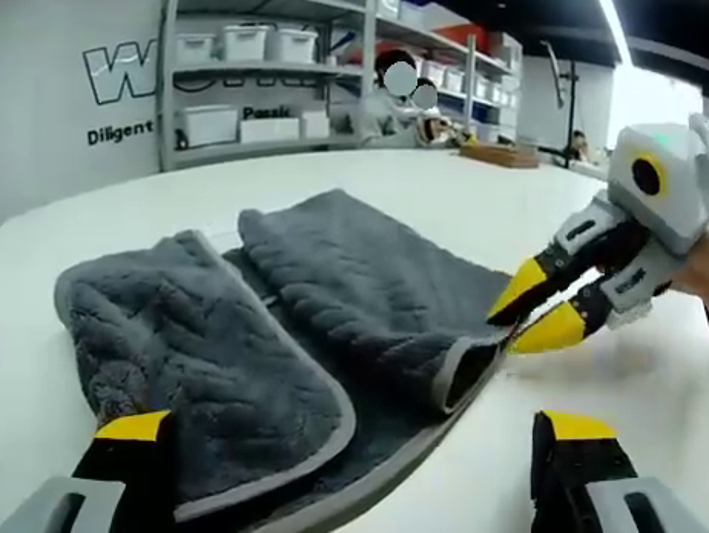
Q: Find the real distance, not the image one, between the surface at 306,223 and the surface at 433,532. Measure in centimeters. Return JSON.
A: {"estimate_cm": 23.7}
Q: Estimate depth: the surface at 75,229. Measure in centimeters. Return JSON.
A: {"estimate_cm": 38.7}
Q: What distance is the surface at 306,223 from the camera at, in centimeters? Return JSON.
A: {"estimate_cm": 27.1}
Q: How much more depth does the surface at 174,175 have than the surface at 339,211, in centimeters? Return JSON.
A: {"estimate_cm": 45.6}
Q: Work out which of the surface at 433,532 and the surface at 204,392 is closer to the camera. Return JSON.
A: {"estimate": "surface at 433,532"}
Q: 7.6 centimetres — is the surface at 458,374 closer than that to the camera? Return JSON.
A: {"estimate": false}
